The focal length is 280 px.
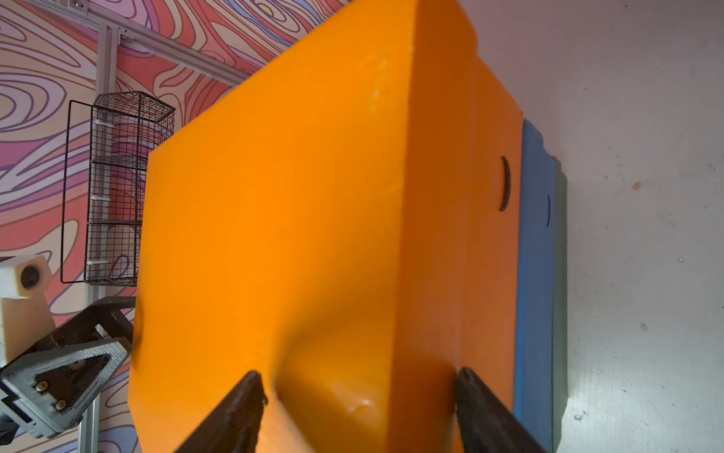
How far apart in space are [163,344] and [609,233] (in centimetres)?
44.1

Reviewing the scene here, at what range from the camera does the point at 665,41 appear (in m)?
0.291

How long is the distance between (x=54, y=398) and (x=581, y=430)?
1.716 feet

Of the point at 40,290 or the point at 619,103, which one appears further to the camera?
the point at 619,103

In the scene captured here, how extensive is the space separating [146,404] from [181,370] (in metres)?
0.103

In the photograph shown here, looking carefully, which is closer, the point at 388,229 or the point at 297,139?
the point at 388,229

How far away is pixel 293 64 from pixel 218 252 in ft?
0.300

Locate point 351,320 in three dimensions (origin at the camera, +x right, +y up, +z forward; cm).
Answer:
(-0.3, -2.5, 8.0)

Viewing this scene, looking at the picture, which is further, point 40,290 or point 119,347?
point 40,290

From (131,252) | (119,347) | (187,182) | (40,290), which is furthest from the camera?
(131,252)

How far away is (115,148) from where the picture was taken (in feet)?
2.044

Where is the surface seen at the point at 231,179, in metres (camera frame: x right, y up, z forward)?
(-0.066, 0.022, 0.141)

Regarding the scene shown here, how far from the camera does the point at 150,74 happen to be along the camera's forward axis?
0.695 metres

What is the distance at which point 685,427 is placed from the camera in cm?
26.7

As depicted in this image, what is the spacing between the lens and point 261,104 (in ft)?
0.412

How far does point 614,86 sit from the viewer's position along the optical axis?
12.46 inches

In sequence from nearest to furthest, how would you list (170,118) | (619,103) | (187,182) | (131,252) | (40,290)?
1. (187,182)
2. (40,290)
3. (619,103)
4. (131,252)
5. (170,118)

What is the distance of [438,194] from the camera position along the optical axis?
8.3 centimetres

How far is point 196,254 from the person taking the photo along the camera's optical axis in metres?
0.166

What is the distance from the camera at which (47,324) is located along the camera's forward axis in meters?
0.275

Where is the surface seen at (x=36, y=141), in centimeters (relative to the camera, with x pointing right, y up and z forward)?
(-64.8, 15.8, 55.5)

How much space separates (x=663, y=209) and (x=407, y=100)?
364 millimetres

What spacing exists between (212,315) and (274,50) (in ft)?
2.546
